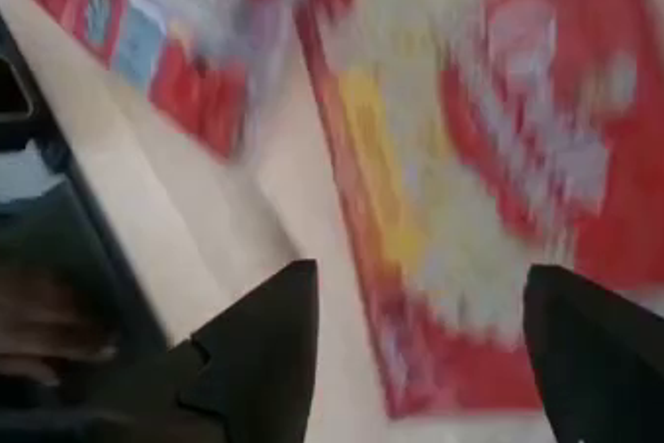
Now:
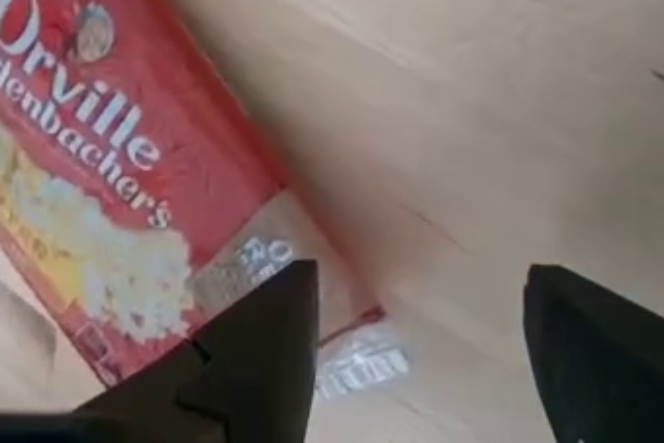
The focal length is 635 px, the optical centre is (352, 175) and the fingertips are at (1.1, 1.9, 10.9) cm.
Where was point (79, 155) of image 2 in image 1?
[509, 161]
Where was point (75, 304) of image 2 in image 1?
[398, 270]
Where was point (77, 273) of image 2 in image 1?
[421, 245]
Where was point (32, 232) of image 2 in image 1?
[396, 194]
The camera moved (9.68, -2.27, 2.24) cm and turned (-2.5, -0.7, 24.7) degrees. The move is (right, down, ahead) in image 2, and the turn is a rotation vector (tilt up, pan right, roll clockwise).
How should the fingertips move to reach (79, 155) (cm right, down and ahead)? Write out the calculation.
Same point in image 1: (509, 161)
Lens distortion: small
With the camera's turn undone = (509, 161) rotated by (2.5, 0.7, -24.7) degrees = (491, 67)
Shift in x = 491 - 79 = 412 px
Pixels from centre = 491 - 352 = 139 px
Depth = (focal length × move right - pixels from centre × move ahead) / shift = (635 × 9.68 - 139 × 2.24) / 412 = (6146.8 - 311.36) / 412 = 5835.44 / 412 = 14.2 cm
Right of the camera = (x - centre x) × depth / focal length = (79 - 352) × 14.2 / 635 = -6.1 cm
Down from the camera = (y - centre y) × depth / focal length = (155 - 175) × 14.2 / 635 = -0.4 cm
Offset = (right, down, depth) - fingertips = (-6.1, -0.4, 14.2) - (1.1, 1.9, 10.9) = (-7.2, -2.3, 3.3) cm
Would closing now pinch that exact spot? no
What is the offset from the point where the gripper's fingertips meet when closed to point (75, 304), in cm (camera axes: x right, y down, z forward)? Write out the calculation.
Same point in image 1: (398, 270)
Lens distortion: small
With the camera's turn undone = (398, 270) rotated by (2.5, 0.7, -24.7) degrees = (435, 213)
Shift in x = 435 - 75 = 360 px
Pixels from centre = 435 - 352 = 83 px
Depth = (focal length × move right - pixels from centre × move ahead) / shift = (635 × 9.68 - 83 × 2.24) / 360 = (6146.8 - 185.92) / 360 = 5960.88 / 360 = 16.6 cm
Right of the camera = (x - centre x) × depth / focal length = (75 - 352) × 16.6 / 635 = -7.2 cm
Down from the camera = (y - centre y) × depth / focal length = (304 - 175) × 16.6 / 635 = 3.4 cm
Offset = (right, down, depth) - fingertips = (-7.2, 3.4, 16.6) - (1.1, 1.9, 10.9) = (-8.3, 1.5, 5.7) cm
Would closing now pinch that exact spot? no
